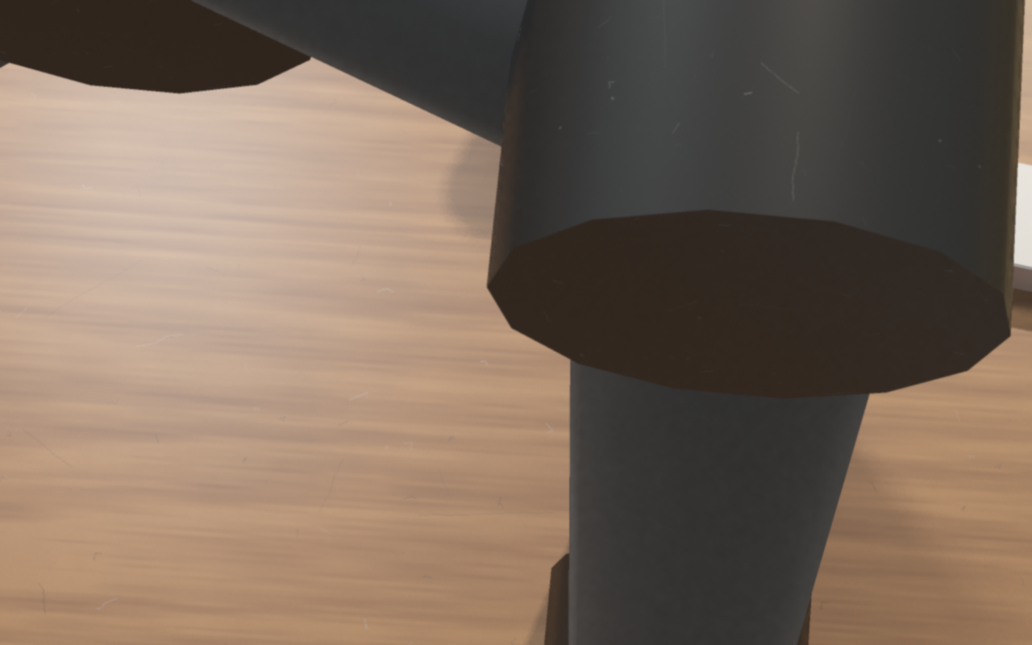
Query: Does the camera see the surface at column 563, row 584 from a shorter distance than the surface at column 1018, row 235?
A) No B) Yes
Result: B) Yes
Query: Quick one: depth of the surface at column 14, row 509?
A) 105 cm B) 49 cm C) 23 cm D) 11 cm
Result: A) 105 cm
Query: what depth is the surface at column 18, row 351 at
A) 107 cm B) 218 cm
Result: A) 107 cm
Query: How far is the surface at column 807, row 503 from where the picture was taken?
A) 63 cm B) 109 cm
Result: A) 63 cm
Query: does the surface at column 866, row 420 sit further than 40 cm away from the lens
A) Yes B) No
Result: A) Yes
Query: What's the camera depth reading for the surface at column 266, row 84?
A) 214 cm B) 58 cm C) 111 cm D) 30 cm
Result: C) 111 cm
